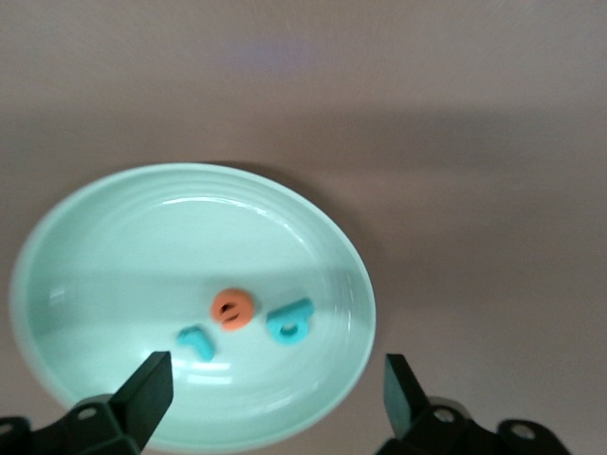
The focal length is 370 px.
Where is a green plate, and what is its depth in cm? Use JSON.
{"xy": [115, 227], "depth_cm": 20.1}
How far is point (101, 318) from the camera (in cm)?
22.3
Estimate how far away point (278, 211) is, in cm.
20.0
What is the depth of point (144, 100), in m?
0.184
